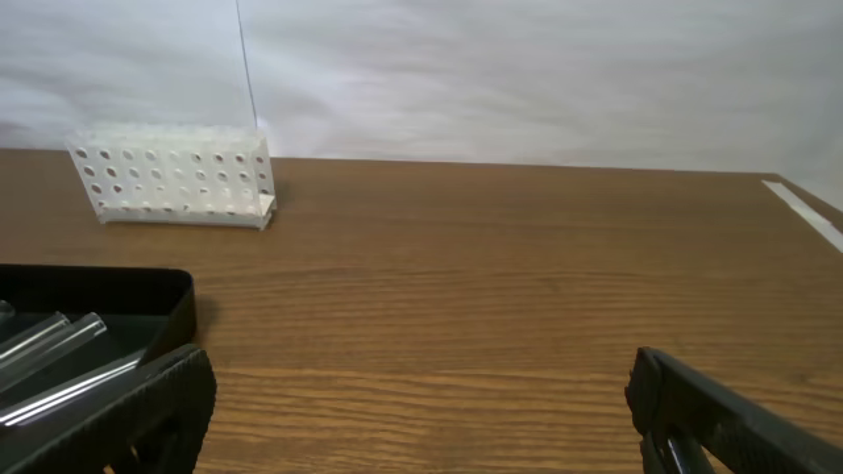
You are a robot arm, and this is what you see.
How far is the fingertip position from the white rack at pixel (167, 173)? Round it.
0.43 meters

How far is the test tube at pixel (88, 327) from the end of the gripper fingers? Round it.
0.34 meters

